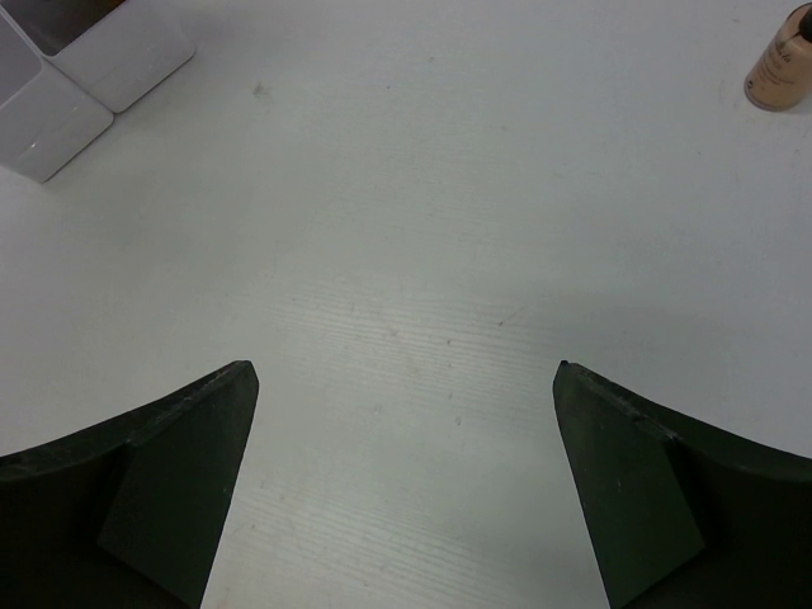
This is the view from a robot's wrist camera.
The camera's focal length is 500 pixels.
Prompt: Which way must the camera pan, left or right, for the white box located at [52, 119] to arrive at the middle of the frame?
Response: Left.

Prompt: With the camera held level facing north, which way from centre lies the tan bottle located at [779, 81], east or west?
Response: East.

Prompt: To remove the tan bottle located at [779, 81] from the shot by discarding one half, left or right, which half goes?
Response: Right.

